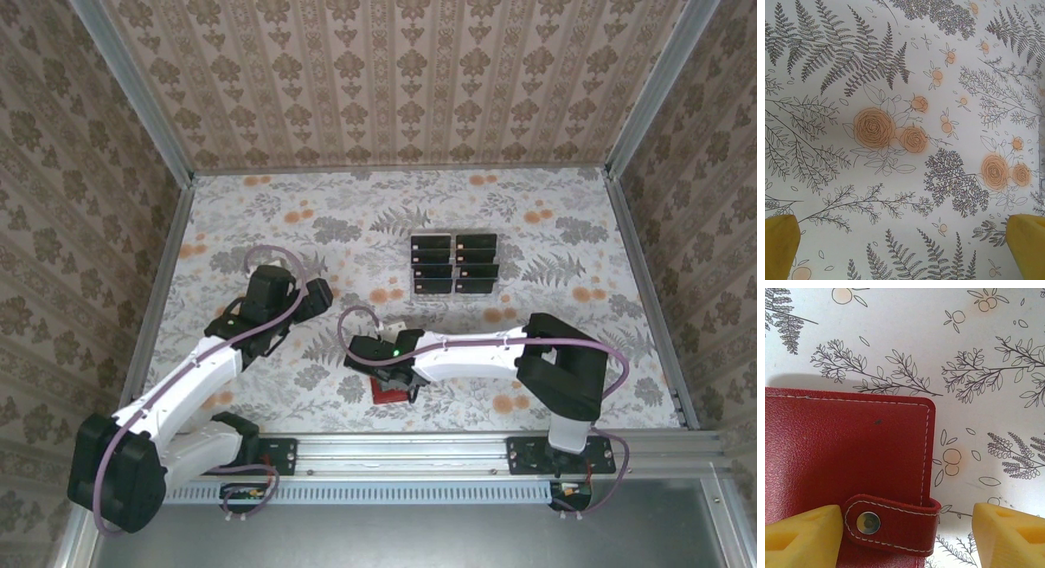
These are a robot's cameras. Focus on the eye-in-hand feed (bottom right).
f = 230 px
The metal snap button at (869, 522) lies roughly 1.7 cm from the fingertips.
